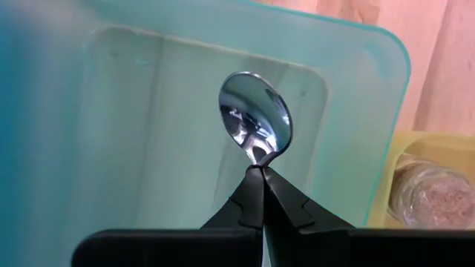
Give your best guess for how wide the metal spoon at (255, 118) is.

approx. 29 mm

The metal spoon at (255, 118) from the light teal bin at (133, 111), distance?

approx. 101 mm

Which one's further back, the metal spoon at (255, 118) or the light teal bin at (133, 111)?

the light teal bin

